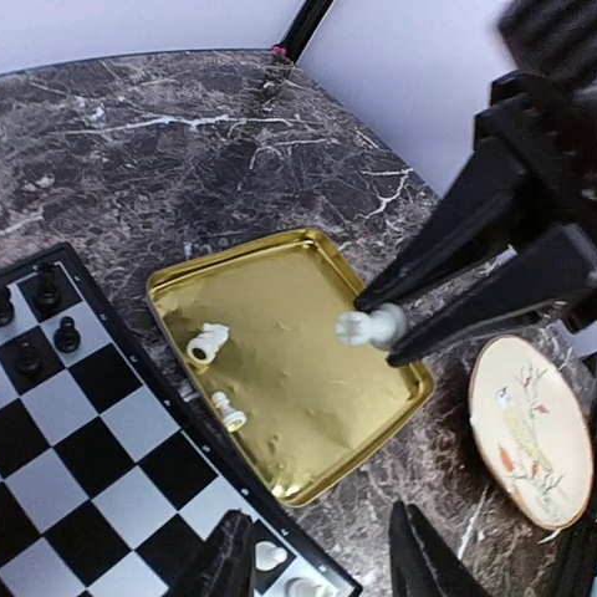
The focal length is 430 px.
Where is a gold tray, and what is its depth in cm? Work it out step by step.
Location: (325, 403)
Edges: (216, 253), (368, 457)
Span in pixels = sqrt((368 - 216)^2 + (457 - 253)^2) = 254 px
Physical span ≈ 18.0 cm
Distance = focal length * physical span / span in pixels = 430 * 18.0 / 254 = 30.5 cm
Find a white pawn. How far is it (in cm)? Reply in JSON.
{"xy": [269, 556], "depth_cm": 19.4}
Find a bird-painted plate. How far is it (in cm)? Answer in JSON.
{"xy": [526, 417], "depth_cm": 37.7}
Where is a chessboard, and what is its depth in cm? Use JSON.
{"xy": [76, 479], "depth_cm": 17.5}
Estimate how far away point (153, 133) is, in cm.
36.1
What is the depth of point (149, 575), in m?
0.166
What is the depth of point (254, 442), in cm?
25.0
